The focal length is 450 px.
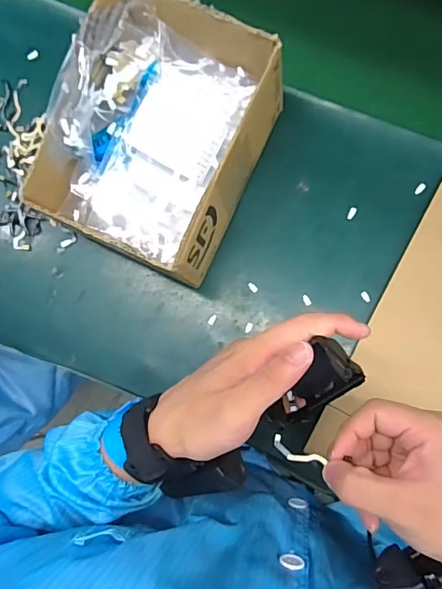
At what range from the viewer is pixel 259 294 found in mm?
461

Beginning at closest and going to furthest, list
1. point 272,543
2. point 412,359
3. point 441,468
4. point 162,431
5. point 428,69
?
point 441,468
point 162,431
point 272,543
point 412,359
point 428,69

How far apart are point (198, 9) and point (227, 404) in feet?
1.020

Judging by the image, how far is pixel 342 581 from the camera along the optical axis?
0.338 meters

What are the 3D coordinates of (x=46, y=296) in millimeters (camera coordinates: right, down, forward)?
(-182, 6, 489)

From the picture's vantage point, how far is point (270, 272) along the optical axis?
0.463 metres

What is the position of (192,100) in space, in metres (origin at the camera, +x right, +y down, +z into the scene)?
(-0.022, -0.157, 0.412)

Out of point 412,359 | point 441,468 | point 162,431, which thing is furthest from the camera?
point 412,359

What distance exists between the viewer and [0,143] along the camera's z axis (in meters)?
0.517

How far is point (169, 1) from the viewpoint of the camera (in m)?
0.402

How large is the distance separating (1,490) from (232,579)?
0.203 meters

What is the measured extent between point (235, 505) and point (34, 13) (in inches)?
20.71

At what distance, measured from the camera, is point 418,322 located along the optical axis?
43.0 centimetres

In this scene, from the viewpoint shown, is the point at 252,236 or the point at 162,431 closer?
the point at 162,431

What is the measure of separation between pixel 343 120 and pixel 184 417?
34.0 cm

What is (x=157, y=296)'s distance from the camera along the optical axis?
473 mm

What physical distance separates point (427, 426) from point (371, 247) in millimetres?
225

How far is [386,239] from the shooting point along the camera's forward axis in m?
0.446

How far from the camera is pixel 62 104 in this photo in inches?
15.76

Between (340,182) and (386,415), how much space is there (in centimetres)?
26.5

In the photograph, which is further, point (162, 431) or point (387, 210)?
point (387, 210)

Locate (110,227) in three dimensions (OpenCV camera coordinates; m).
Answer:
(-0.094, -0.054, 0.410)

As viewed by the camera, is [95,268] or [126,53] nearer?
[126,53]
